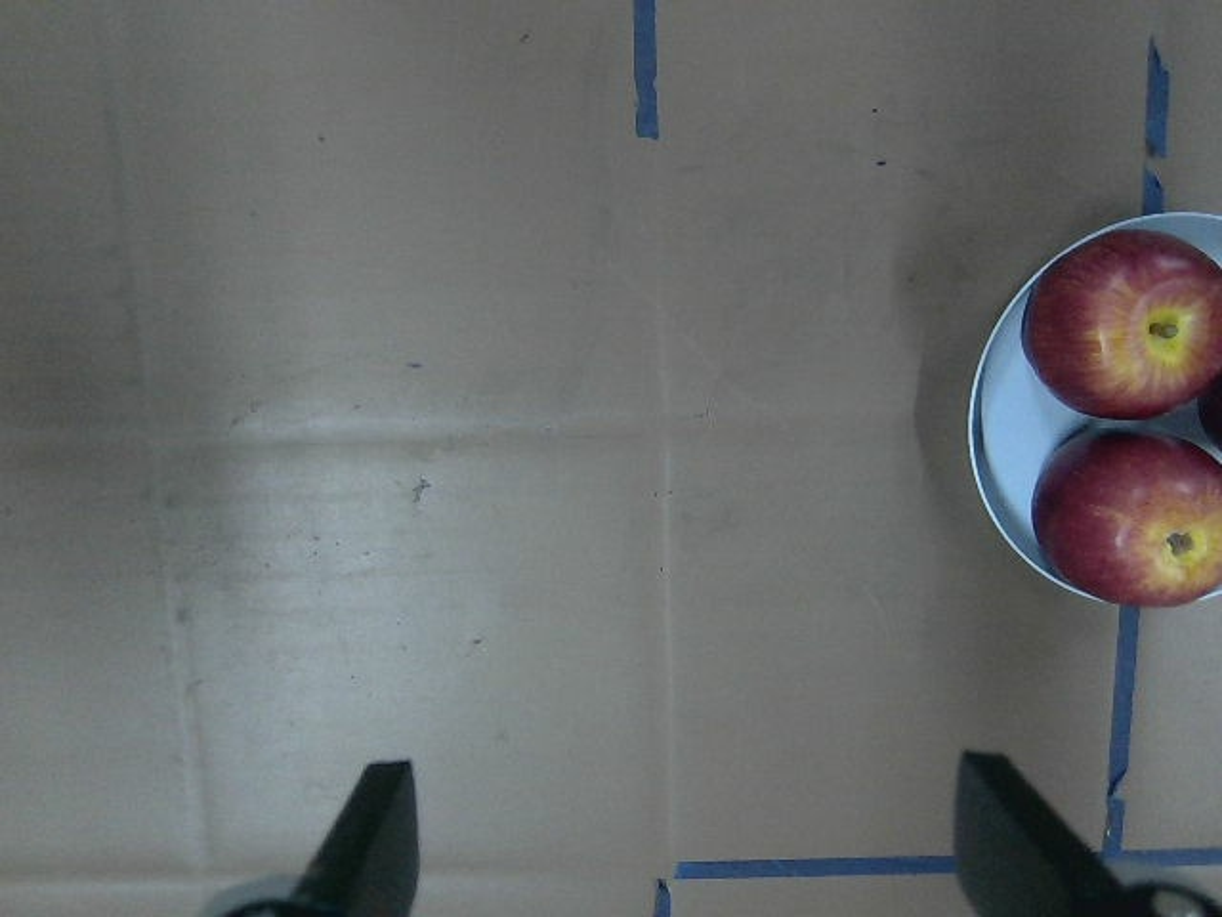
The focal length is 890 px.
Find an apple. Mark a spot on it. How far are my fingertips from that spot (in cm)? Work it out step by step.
Where the fingertips would meet: at (680, 780), depth ≈ 16.0 cm
Apple: at (1121, 319), depth ≈ 34.7 cm
Ahead = object depth - fingertip depth = 34.7 - 16.0 = 18.7 cm
Right of the fingertips ≈ 18.8 cm
Down from the fingertips ≈ -11.3 cm
Distance = √(ahead² + right² + down²) = √(18.7² + 18.8² + (-11.3)²) = 28.8 cm
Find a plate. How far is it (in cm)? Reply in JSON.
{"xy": [1020, 421], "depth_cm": 41.4}
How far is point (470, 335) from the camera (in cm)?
41.9
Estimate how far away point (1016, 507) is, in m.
0.417
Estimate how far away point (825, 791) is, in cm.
45.3
